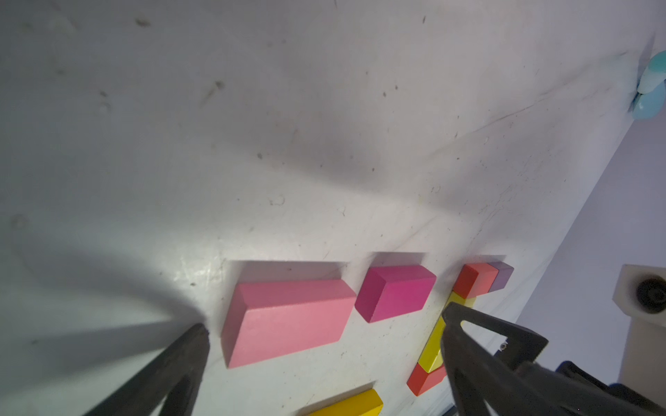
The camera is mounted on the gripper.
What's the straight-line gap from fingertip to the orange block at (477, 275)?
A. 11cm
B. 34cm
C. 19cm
C
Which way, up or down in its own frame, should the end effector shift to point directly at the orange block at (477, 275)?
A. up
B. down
B
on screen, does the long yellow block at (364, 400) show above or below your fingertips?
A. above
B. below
B
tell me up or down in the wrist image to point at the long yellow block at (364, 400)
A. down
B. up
A
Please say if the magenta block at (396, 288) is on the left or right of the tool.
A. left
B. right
B
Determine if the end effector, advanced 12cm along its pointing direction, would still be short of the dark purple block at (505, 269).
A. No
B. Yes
B
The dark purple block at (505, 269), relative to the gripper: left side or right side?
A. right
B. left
A
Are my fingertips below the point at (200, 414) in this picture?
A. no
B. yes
A
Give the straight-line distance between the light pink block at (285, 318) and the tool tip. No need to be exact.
2cm
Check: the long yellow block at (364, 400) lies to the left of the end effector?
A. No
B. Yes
A
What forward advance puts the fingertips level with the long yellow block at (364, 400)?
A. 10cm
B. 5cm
B
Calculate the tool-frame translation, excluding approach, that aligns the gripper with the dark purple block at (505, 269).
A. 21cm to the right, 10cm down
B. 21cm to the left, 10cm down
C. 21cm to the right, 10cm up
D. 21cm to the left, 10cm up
A
